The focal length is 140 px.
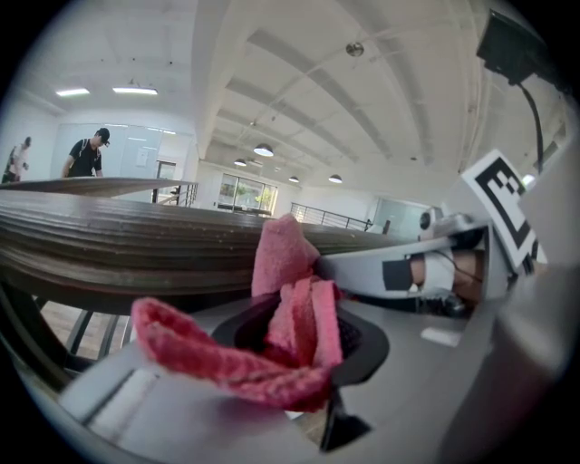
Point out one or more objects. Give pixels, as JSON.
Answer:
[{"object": "handrail", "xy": [118, 244]}, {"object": "cloth", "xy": [294, 312]}]

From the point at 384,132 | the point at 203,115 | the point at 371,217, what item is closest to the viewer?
the point at 203,115

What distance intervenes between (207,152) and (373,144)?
689.6cm

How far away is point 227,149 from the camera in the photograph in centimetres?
570.5

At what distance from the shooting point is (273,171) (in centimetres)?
635.5

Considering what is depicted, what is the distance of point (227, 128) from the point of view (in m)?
4.25

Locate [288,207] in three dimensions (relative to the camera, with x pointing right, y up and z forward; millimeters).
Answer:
(-208, 1088, 8053)

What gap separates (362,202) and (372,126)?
9.782 feet

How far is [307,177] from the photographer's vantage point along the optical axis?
739.9 centimetres

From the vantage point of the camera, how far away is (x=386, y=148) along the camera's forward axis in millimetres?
3692

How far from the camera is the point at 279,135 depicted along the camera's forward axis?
14.767 ft

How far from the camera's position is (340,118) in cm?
307.9

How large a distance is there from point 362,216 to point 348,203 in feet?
2.78

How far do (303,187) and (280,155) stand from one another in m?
2.25

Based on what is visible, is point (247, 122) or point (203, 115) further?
point (247, 122)

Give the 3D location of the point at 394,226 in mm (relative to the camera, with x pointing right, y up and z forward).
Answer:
(4559, -42, 5213)

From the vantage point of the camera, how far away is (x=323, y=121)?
3.45 meters

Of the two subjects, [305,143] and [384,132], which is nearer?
[384,132]
